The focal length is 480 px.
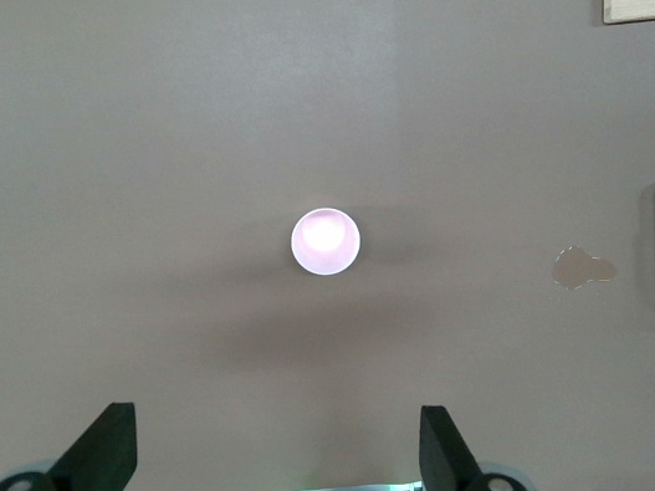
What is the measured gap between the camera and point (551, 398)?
68.8 cm

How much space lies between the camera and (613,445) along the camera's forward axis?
70.9 centimetres

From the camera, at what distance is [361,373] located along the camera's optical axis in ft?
2.192

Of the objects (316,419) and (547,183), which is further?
(316,419)

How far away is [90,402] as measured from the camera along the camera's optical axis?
661 millimetres

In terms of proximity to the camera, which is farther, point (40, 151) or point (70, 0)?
point (40, 151)

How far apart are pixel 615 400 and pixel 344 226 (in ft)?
1.516

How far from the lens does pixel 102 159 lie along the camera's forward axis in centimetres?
58.7

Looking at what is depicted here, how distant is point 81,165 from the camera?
0.588 metres

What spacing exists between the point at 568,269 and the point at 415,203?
22.6 centimetres

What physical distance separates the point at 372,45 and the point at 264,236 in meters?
0.269

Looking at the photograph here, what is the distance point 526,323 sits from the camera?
662 mm

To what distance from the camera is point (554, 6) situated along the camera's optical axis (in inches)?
22.47

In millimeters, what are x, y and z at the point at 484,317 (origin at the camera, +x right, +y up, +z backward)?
(211, -97, -657)

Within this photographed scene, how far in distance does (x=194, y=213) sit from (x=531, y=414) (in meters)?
0.543

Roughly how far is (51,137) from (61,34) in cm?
12.3

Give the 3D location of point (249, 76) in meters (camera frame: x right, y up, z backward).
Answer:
(-0.094, 0.204, -0.572)

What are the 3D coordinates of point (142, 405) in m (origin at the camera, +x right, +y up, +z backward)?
(-0.258, -0.224, -0.666)

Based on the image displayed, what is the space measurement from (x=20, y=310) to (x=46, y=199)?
0.516 feet

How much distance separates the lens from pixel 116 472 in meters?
0.135

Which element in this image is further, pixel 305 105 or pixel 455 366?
pixel 455 366
